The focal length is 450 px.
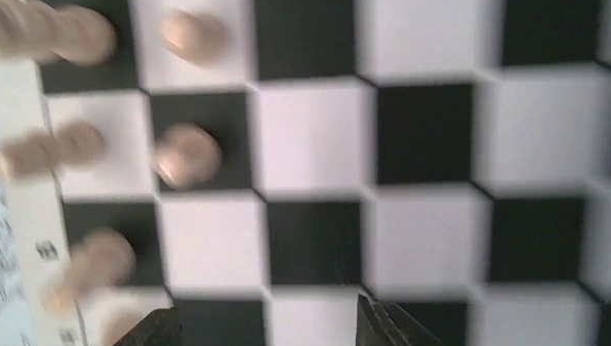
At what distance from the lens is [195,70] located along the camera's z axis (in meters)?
0.14

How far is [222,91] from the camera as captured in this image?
146mm

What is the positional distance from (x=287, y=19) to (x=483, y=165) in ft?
0.26

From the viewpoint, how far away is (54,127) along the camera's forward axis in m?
0.15

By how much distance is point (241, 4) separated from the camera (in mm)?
140

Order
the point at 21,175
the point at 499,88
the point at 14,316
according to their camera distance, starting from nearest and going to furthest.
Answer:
the point at 21,175
the point at 499,88
the point at 14,316

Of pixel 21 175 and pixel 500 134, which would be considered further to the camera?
pixel 500 134

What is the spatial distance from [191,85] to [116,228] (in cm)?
6.0

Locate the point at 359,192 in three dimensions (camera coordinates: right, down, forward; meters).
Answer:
(0.018, 0.007, 0.153)

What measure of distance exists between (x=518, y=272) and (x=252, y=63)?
11.5 centimetres

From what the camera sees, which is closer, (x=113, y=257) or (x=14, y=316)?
(x=113, y=257)

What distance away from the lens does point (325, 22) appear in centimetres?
14.1

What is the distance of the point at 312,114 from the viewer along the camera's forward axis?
14.7 centimetres

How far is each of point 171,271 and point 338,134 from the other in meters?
0.08

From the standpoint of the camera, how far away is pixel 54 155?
12.7 cm

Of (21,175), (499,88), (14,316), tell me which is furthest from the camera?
(14,316)

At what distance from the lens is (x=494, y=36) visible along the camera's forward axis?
0.14 meters

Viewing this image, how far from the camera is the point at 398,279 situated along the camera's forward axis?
0.16 m

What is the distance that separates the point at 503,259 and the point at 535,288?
1.5 cm

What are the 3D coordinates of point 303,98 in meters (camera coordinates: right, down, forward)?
(-0.001, -0.024, 0.146)

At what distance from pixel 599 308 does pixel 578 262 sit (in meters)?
0.02

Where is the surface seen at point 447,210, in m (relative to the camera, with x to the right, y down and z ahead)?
(0.047, 0.013, 0.154)
